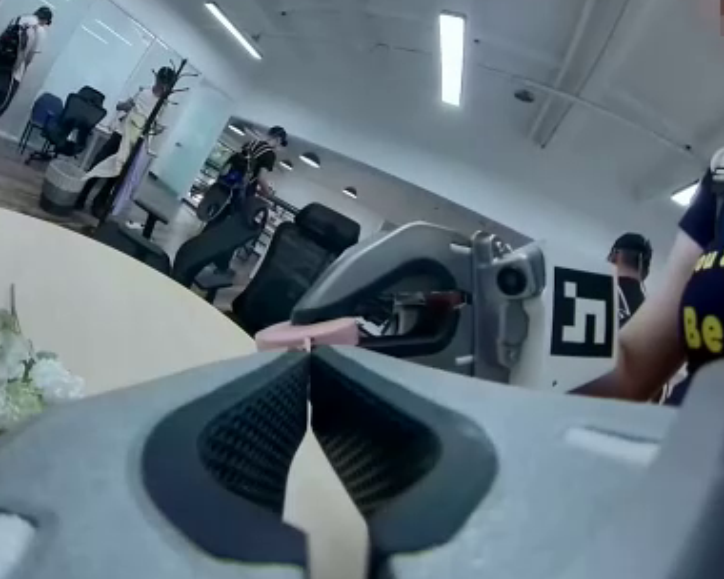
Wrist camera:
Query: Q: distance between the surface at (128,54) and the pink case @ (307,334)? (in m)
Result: About 4.98 metres apart.
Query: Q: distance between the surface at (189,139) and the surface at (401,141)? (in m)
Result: About 3.80 metres apart.
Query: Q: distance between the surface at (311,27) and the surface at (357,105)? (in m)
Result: About 1.48 metres apart.
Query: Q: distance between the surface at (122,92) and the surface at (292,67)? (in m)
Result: About 3.03 metres apart.
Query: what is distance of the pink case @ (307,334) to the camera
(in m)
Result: It's 0.13 metres away.
